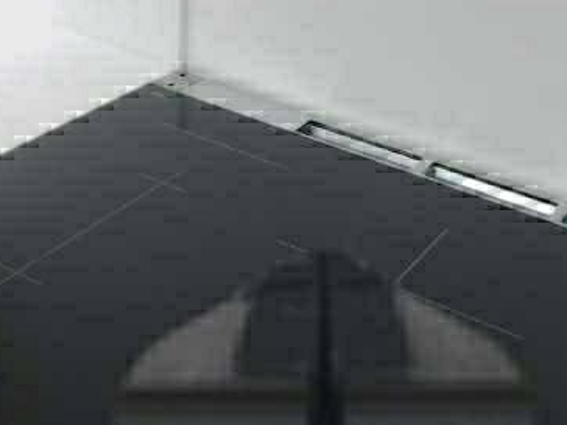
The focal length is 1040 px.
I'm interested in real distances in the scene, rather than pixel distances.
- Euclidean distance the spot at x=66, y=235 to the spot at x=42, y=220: 3.1 cm.
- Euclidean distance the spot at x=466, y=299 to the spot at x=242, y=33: 39.8 cm.
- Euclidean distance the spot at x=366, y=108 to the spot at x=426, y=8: 12.4 cm.
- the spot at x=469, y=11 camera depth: 95.3 cm.
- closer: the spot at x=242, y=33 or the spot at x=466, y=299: The spot at x=466, y=299.
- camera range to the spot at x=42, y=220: 86.6 cm.
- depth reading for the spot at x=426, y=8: 97.2 cm.
